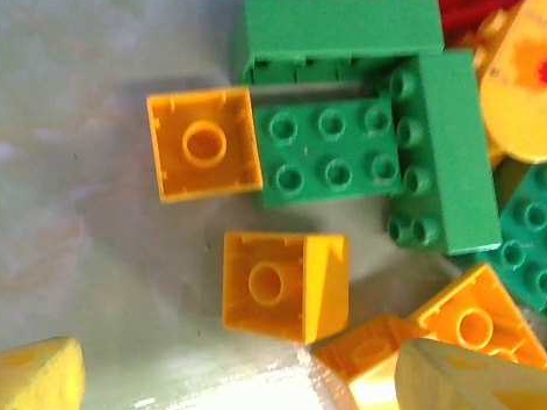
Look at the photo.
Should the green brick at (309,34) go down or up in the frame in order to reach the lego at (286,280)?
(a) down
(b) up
(a) down
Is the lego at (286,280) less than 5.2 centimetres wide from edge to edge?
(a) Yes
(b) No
(a) Yes
